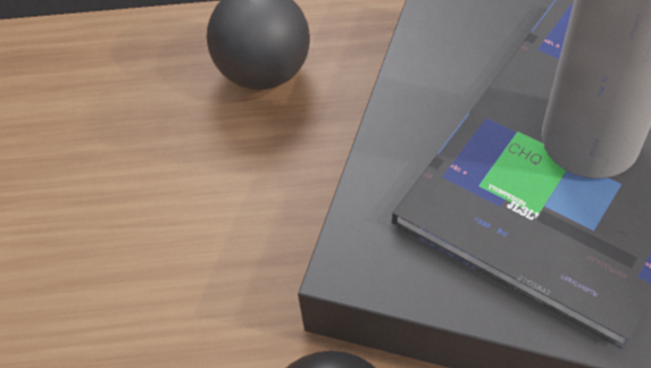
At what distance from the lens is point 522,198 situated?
43.4 cm

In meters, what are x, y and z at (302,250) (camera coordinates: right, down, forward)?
(-0.013, 0.039, 0.489)

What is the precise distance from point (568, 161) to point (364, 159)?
112 mm

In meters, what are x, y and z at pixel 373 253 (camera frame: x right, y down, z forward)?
(0.025, 0.037, 0.433)

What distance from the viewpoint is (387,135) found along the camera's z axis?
1.566ft

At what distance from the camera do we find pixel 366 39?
585 mm

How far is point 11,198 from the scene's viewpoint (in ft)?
1.714

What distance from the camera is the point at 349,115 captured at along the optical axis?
54.6cm

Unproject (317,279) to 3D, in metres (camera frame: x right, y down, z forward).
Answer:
(-0.004, 0.049, 0.426)

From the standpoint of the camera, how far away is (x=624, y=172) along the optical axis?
0.440 metres

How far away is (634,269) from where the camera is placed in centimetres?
40.6

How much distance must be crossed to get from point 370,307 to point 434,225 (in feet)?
0.177

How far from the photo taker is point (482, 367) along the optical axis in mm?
427

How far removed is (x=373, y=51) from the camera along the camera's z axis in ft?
1.897
